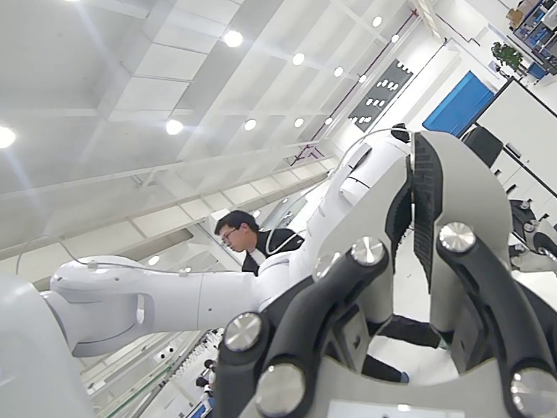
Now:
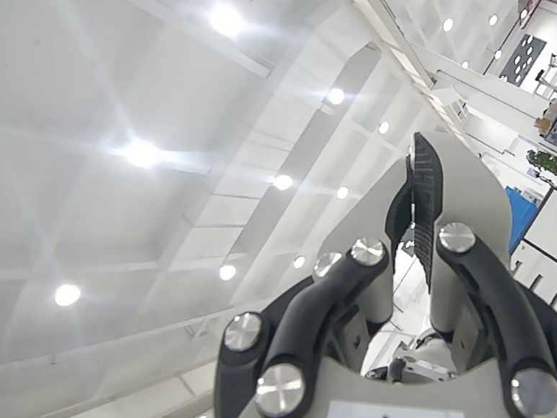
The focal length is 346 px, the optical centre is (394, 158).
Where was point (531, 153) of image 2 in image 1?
[496, 45]
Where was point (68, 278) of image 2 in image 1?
[0, 121]
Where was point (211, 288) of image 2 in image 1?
[156, 141]
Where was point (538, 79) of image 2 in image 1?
out of view
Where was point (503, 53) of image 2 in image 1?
out of view
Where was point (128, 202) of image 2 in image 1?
[58, 42]
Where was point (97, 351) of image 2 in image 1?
[40, 196]
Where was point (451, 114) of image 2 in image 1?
out of view
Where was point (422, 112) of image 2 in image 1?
out of view
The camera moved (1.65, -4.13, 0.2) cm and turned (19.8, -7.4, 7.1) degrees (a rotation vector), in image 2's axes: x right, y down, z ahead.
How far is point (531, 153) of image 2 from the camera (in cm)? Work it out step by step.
In image 1: (496, 45)
Lens distortion: small
Without the rotation = (496, 45) rotated by (-19.8, 7.4, -7.1) degrees = (532, 152)
Shift in x = 532 - 531 = 1 px, too small to triangulate
Estimated depth ≈ 639.4 cm
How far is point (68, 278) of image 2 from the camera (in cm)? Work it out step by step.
In image 1: (0, 121)
Lens distortion: too large to triangulate
Estimated depth ≈ 291.7 cm
